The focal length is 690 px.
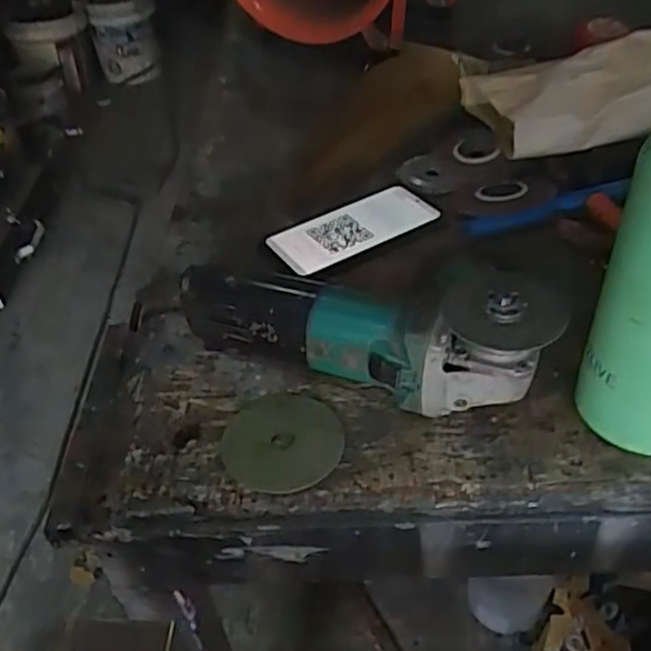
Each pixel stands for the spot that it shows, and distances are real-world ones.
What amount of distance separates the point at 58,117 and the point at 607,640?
1.909 metres

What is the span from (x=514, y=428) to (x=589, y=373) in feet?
0.200

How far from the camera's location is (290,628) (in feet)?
3.608

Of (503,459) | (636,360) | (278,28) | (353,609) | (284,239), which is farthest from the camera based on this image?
(353,609)

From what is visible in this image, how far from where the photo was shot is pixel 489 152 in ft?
2.239

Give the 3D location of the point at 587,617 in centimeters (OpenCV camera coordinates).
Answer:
(36.1, 40.2, 95.0)

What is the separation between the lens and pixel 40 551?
1.189m

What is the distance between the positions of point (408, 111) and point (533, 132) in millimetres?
277

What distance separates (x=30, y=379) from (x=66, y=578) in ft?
1.485

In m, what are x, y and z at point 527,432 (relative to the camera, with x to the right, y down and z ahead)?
(0.135, 0.072, 0.461)

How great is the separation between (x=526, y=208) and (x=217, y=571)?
1.332 feet

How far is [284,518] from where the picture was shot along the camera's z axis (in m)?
0.437

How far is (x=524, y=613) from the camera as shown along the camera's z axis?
104.0 cm

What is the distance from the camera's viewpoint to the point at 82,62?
7.134 feet

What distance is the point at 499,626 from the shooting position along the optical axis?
1.060m

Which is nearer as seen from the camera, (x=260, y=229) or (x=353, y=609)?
(x=260, y=229)

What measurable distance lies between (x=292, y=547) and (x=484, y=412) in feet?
0.519

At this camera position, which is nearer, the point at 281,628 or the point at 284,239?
the point at 284,239

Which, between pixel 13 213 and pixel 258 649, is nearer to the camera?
pixel 258 649

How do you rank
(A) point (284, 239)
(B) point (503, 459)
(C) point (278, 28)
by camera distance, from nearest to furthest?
1. (B) point (503, 459)
2. (A) point (284, 239)
3. (C) point (278, 28)

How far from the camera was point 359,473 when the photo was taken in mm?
442

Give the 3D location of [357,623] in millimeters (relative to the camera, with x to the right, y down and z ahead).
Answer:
(49, 464, 1072)

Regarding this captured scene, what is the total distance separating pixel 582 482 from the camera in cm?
43.5
